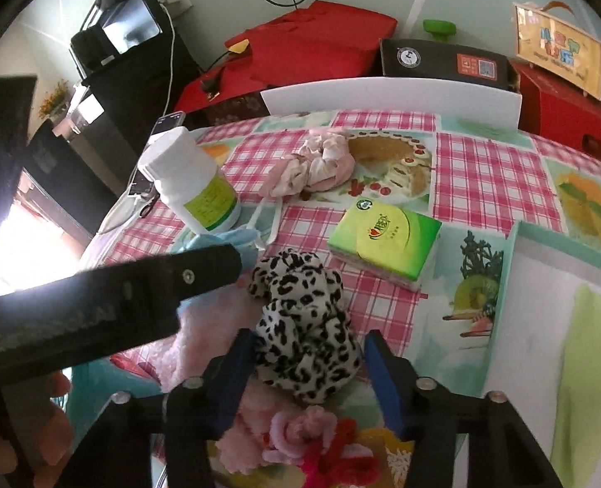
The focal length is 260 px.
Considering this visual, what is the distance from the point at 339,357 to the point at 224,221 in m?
0.16

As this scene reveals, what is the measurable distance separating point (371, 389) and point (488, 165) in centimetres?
21.6

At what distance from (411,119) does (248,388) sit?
0.974 ft

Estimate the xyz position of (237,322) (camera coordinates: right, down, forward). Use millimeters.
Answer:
(-34, 41, 127)

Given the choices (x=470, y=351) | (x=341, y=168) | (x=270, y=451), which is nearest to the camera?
(x=270, y=451)

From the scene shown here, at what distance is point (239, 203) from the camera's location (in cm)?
23.9

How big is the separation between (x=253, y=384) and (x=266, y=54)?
43.9 cm

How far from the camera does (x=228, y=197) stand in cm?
22.2

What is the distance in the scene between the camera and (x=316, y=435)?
3.36 inches

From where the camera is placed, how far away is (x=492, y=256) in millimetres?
138

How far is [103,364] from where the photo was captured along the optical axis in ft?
0.37

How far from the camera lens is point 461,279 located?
5.44 inches

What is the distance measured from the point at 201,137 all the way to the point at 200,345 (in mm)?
394

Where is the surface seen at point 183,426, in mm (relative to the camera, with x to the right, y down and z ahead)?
(-32, 48, 50)

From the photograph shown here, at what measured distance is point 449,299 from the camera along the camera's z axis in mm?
133

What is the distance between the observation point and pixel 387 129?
24.9 cm

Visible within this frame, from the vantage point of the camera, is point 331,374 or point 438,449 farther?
point 331,374

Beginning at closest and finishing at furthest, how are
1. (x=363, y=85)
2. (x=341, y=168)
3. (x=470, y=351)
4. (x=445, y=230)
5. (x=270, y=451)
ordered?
(x=270, y=451), (x=470, y=351), (x=445, y=230), (x=341, y=168), (x=363, y=85)

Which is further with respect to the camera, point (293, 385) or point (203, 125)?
point (203, 125)

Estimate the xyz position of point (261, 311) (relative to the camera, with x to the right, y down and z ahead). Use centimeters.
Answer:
(-2.1, 3.6, 13.3)

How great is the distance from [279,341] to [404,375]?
5.4cm

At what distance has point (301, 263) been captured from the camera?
0.14 metres

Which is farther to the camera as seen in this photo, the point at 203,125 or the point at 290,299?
the point at 203,125
